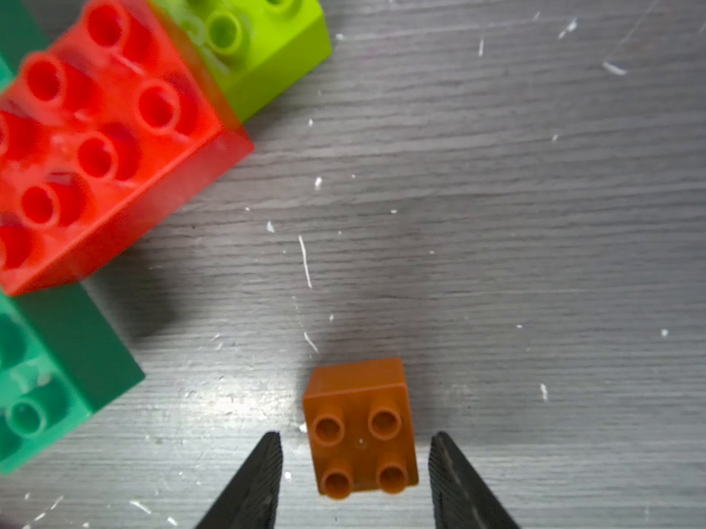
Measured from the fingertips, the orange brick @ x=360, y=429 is 0.013 metres away.
